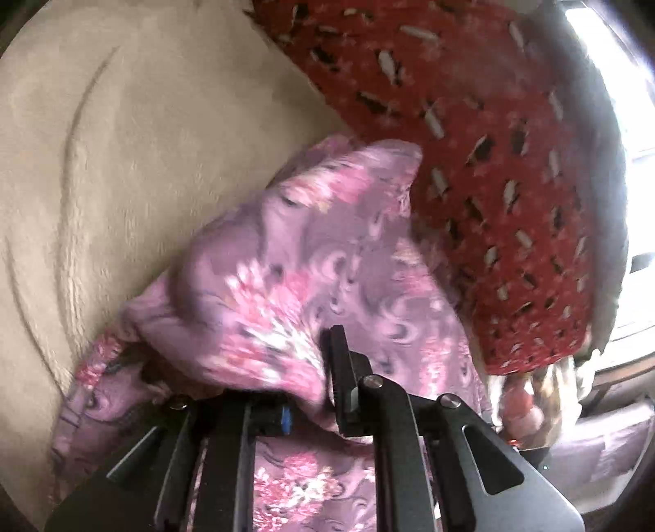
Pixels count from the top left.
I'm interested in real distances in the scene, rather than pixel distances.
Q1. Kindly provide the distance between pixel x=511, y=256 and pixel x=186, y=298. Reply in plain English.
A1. My estimate is 406 millimeters.

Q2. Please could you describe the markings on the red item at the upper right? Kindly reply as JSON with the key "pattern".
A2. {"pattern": "small scattered light and dark leaf-like or oval marks"}

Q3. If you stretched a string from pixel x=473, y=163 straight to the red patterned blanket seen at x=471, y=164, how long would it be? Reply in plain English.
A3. Around 3 millimeters.

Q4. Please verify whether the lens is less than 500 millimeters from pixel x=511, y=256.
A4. Yes

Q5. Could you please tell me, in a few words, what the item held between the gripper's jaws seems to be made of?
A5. Soft fabric

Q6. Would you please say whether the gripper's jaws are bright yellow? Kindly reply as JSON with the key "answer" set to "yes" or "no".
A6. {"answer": "no"}

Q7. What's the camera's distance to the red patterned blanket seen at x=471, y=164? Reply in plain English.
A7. I'd say 256 millimeters.

